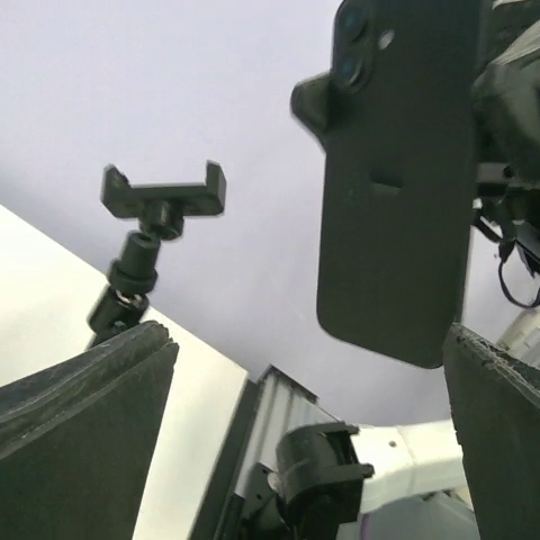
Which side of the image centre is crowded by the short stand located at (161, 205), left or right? left
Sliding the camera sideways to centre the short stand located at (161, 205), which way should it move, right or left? left
